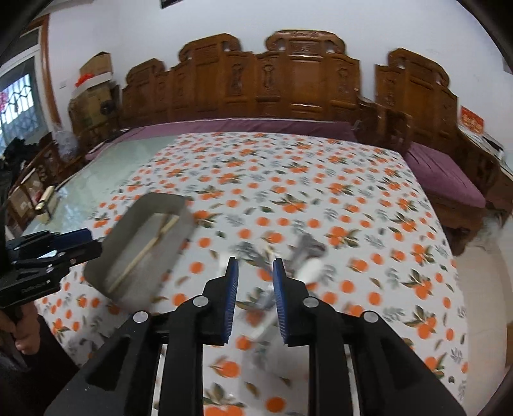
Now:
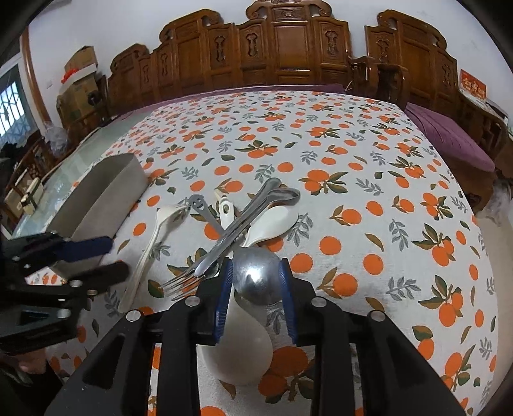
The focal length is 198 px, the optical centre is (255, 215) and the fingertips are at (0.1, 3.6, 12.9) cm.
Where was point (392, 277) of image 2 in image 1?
[386, 307]
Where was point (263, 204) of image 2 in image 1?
[301, 255]
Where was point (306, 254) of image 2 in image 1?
[332, 292]
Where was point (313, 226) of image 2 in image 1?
[336, 273]
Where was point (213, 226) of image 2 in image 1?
[266, 271]
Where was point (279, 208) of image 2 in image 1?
[313, 260]
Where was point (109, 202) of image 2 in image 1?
[169, 243]
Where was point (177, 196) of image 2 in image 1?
[228, 241]
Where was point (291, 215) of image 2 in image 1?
[321, 265]
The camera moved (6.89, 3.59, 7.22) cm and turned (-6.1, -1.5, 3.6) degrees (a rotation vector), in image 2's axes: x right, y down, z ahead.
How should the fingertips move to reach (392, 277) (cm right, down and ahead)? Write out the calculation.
Match in image 1: (386, 307)
Lens distortion: too large to triangulate
Depth ≈ 13.9 cm
Right of the camera ≈ 12.3 cm
Down from the camera ≈ 5.5 cm
Offset = (right, down, depth) − fingertips = (12.3, 5.5, 13.9) − (0.1, 3.6, 12.9) = (12.2, 1.9, 1.0) cm
Is that point where the fingertips would close? no
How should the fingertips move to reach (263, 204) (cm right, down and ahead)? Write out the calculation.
Match in image 1: (301, 255)
Lens distortion: small
Without the rotation = (301, 255) rotated by (6.1, 1.5, -3.6) degrees = (308, 231)
Shift in x = 308 − 263 = 45 px
Pixels from centre = 308 − 255 = 53 px
Depth = (focal length × move right − pixels from centre × move ahead) ÷ shift = (198 × 6.89 − 53 × 7.22) ÷ 45 = (1364.22 − 382.66) ÷ 45 = 981.56 ÷ 45 = 21.8 cm
Right of the camera = (x − centre x) × depth ÷ focal length = (263 − 255) × 21.8 ÷ 198 = 0.9 cm
Down from the camera = (y − centre y) × depth ÷ focal length = (204 − 215) × 21.8 ÷ 198 = -1.2 cm
Offset = (right, down, depth) − fingertips = (0.9, -1.2, 21.8) − (0.1, 3.6, 12.9) = (0.8, -4.8, 8.9) cm
Is that point where the fingertips would close? no
